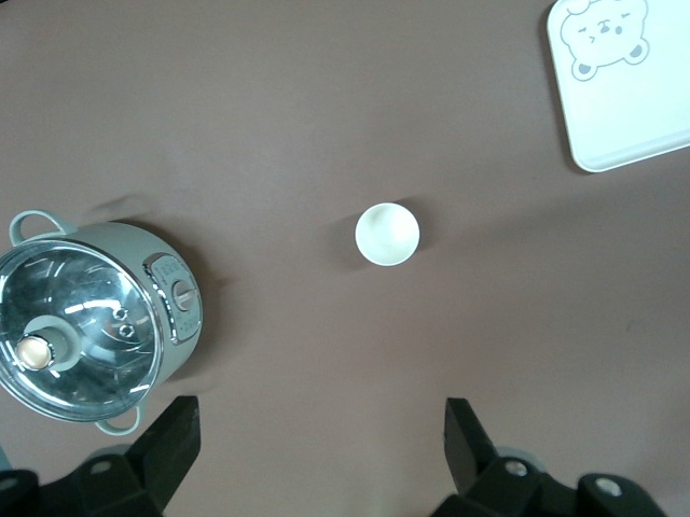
Q: which direction should the robot hand go, and how much, to face the cup at (386, 232) straight on
Roughly is fine. Reply in plain English.
A: The horizontal and vertical correction to target the cup at (386, 232) is 58mm to the right and 69mm up.
Q: How far off is the cup at (386, 232) from whoever took this picture? Roughly is fine. Reply in plain English.
A: From the viewpoint of this photo, the cup at (386, 232) is 530mm away.
